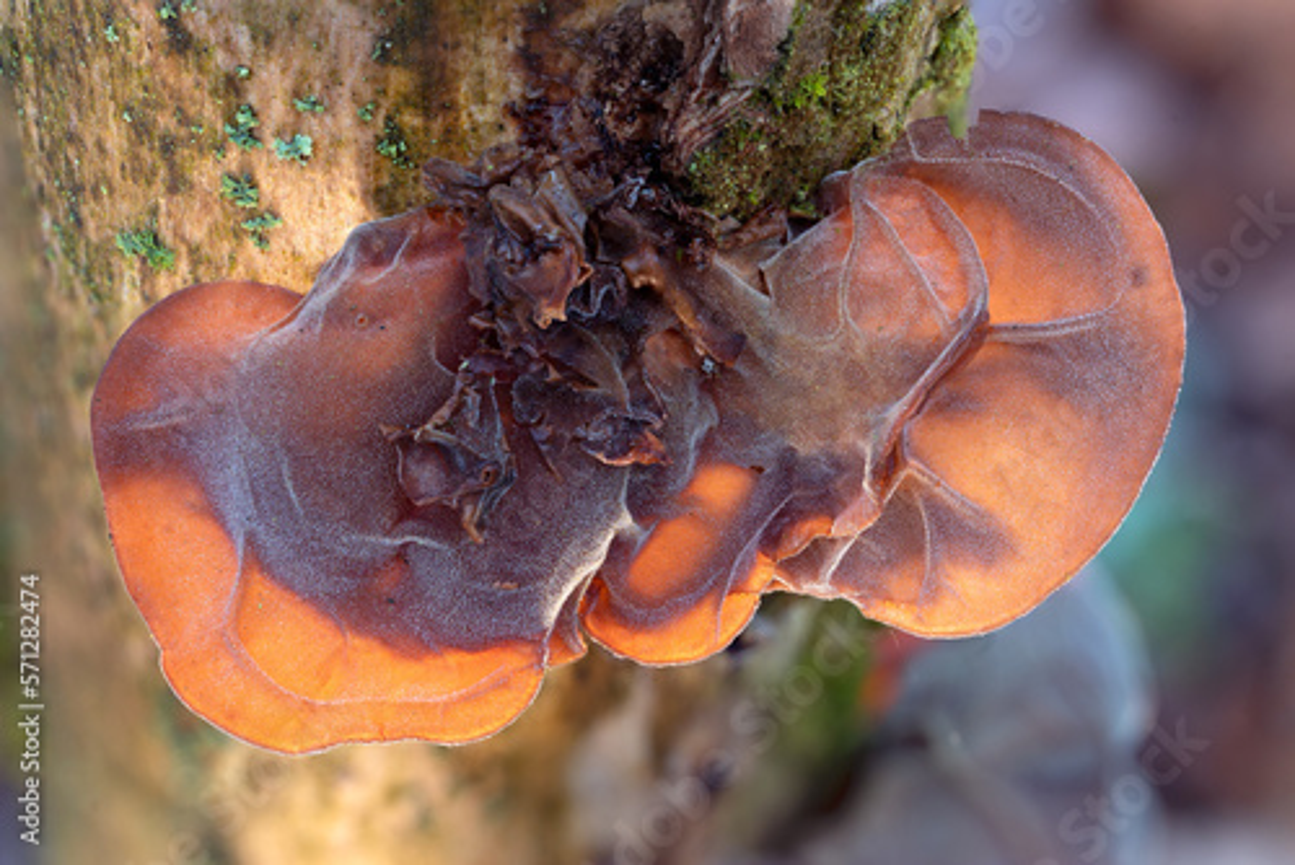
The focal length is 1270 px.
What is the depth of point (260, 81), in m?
0.11
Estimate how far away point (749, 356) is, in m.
0.11
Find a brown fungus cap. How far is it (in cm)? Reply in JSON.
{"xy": [635, 433], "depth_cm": 10.7}
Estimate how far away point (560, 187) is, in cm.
10.2
